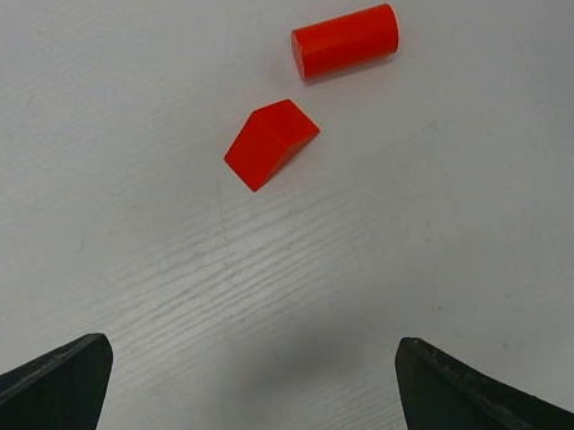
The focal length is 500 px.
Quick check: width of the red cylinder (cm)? 2.3
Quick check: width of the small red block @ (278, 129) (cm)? 2.7
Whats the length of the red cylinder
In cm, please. 5.2
